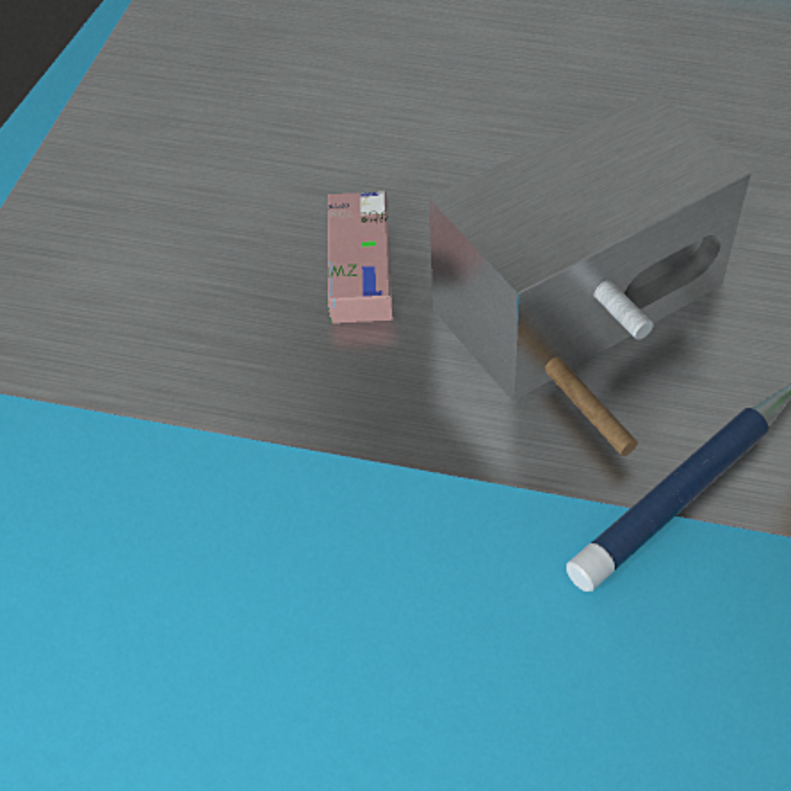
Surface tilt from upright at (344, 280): 90°
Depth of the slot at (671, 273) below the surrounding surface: 0.9 cm
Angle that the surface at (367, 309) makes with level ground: 90°
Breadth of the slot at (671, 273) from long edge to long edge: 2.5 cm
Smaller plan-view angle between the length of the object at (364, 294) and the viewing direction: 2°
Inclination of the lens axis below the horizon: 53°
